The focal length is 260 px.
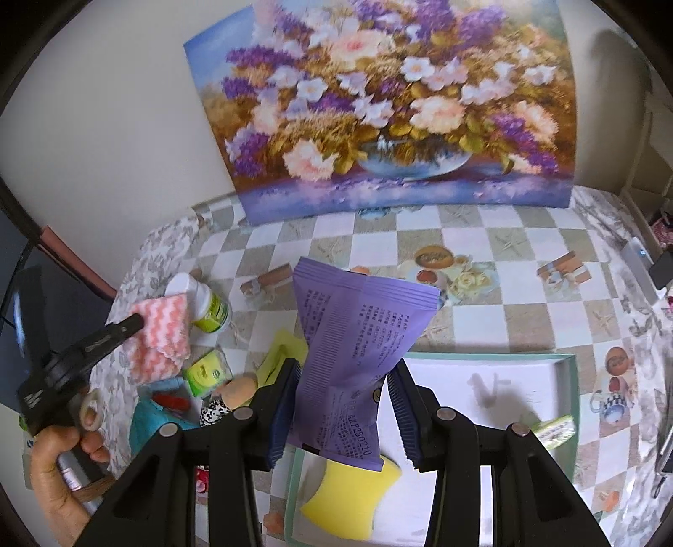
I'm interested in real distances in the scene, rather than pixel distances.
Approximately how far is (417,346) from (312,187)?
289 millimetres

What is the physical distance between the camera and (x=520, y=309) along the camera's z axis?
0.850ft

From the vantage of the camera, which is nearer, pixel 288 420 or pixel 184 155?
pixel 288 420

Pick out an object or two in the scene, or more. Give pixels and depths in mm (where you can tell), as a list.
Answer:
- lime cloth (282, 349): 310 mm
- teal bag (145, 425): 218 mm
- white-capped bottle (206, 301): 318 mm
- white tray (564, 378)
- yellow sponge (348, 500): 186 mm
- purple soft packet (358, 336): 94 mm

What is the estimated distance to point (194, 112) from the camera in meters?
0.355

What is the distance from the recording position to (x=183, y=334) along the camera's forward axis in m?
0.243

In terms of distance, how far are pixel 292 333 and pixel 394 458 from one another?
0.648 ft

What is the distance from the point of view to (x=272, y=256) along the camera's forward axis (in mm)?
411

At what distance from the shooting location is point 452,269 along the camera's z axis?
311 mm

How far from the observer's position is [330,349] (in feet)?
0.317

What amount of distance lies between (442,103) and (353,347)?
348 millimetres

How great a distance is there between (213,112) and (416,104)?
1.039 feet

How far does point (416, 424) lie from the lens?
2.89 inches

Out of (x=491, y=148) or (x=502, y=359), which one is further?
(x=491, y=148)

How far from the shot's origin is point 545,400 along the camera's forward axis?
199 millimetres

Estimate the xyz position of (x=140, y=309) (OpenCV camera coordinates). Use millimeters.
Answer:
(-223, 15, 224)

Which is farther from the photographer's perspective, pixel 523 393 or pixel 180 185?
pixel 180 185

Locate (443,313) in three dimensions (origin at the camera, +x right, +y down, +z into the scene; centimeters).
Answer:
(12.1, 2.0, 28.8)
